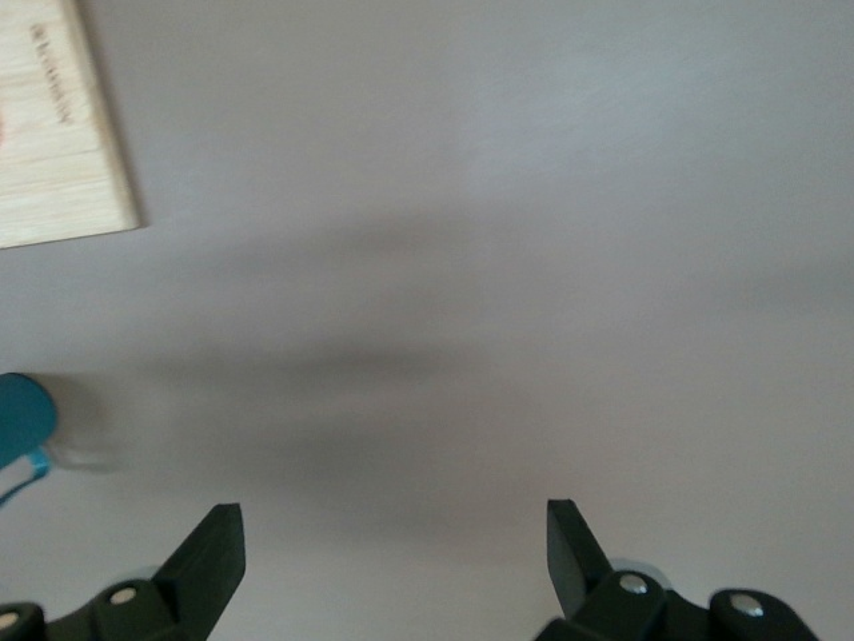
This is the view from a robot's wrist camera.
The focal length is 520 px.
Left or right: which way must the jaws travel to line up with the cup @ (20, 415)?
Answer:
I'm going with left.
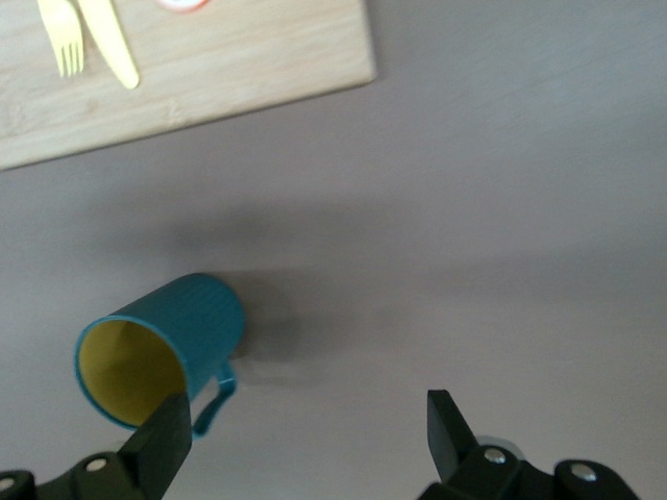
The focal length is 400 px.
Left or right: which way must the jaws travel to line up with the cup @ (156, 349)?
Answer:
I'm going with left.
